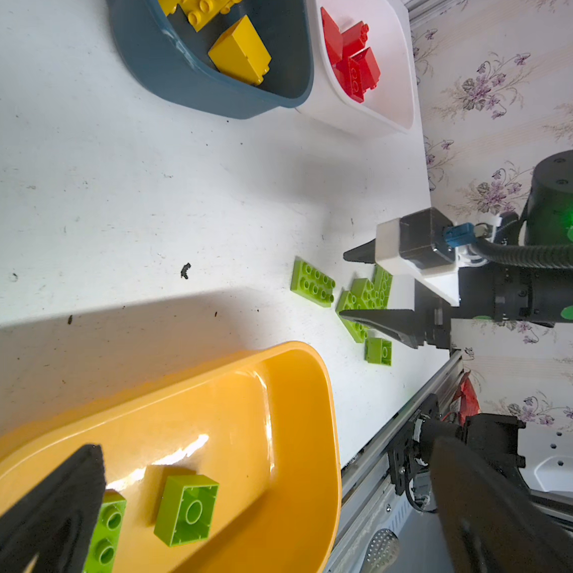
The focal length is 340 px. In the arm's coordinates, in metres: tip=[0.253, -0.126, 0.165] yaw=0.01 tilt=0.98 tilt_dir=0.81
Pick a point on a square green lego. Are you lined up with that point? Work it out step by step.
Square green lego: at (189, 498)
Going straight down, the gripper lands at: (132, 408)
Gap right in the picture ≈ 0.063 m
Gap up in the picture ≈ -0.070 m
Picture right, in the arm's axes = (cos(yaw), sin(yaw)) = (cos(0.01), sin(0.01)) = (1.000, 0.010)
Picture up, in the arm's axes = (-sin(yaw), cos(yaw)) = (-0.010, 1.000)
Move = gap right × picture right + gap up × picture up = 0.063 × (1.000, 0.010) + (-0.070) × (-0.010, 1.000) = (0.064, -0.069) m
Goal = tip + move = (0.253, -0.126) + (0.064, -0.069) = (0.317, -0.195) m
Distance to move = √(0.064² + (-0.069)²) = 0.094 m
Lined up (within 0.02 m)? 0.094 ≥ 0.02, so no
